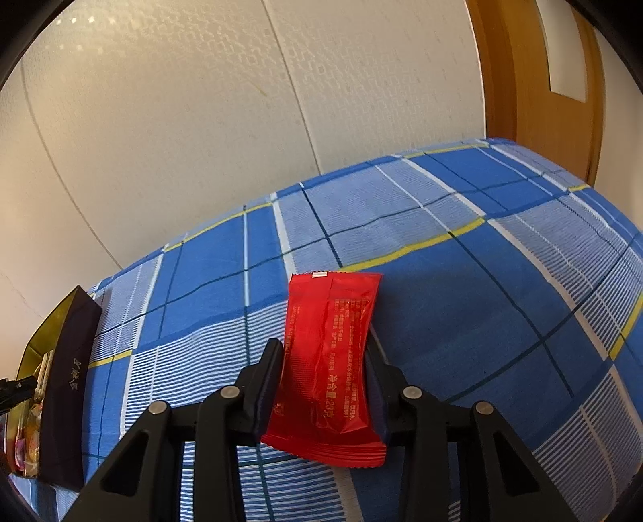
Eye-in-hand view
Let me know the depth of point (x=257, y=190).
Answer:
34.5 cm
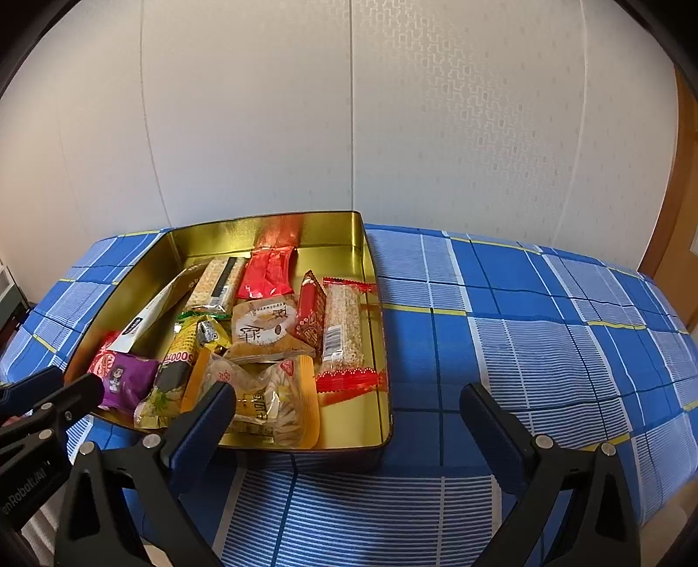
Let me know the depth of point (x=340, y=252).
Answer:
33.4 cm
